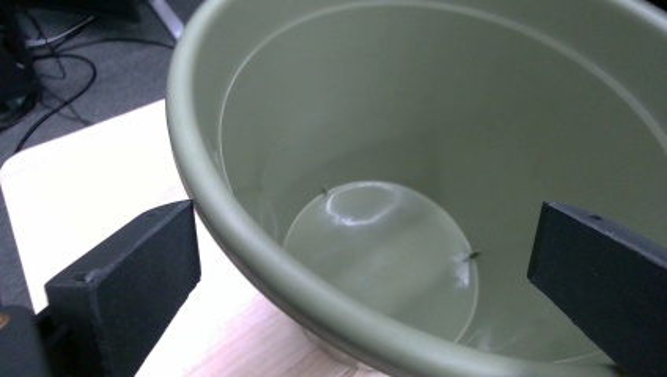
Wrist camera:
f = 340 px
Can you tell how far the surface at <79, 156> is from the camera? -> 34 cm.
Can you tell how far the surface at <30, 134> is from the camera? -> 119 cm.
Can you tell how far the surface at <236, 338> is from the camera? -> 25 cm.
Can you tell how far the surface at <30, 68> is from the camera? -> 126 cm.
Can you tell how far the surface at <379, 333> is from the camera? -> 7 cm.
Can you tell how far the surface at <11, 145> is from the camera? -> 116 cm.
